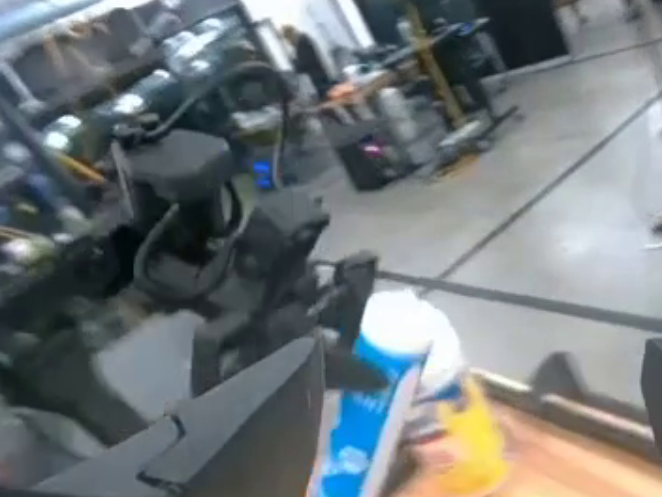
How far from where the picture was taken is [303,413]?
93mm

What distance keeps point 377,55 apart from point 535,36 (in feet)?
5.048

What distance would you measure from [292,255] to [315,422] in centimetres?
32.3

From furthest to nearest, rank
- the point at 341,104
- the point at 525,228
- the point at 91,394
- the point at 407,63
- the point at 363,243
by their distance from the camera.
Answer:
1. the point at 341,104
2. the point at 407,63
3. the point at 363,243
4. the point at 525,228
5. the point at 91,394

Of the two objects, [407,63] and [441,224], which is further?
[407,63]

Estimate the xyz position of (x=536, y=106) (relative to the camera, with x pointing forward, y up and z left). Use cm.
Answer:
(515.7, 125.2, -180.9)

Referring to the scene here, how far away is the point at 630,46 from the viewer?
16.667 ft

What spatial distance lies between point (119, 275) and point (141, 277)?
0.088ft

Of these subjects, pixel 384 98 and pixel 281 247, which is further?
pixel 384 98

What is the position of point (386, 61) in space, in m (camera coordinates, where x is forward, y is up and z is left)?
(5.207, 1.596, -0.486)

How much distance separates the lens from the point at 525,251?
9.820 feet

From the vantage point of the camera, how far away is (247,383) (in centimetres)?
8.7

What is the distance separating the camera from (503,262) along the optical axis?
3032 mm

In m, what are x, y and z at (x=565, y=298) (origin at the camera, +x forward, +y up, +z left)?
(2.444, -0.209, -0.984)

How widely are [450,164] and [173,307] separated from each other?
4729 mm

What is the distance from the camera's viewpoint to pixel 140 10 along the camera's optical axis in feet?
19.200

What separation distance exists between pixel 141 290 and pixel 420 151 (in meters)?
5.017

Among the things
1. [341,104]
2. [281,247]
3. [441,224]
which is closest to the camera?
[281,247]

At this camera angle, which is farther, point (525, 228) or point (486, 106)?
point (486, 106)

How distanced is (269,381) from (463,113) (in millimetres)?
5387

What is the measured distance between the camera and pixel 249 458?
0.240 feet

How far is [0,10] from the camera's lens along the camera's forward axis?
5393mm

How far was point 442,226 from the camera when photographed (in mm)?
3868
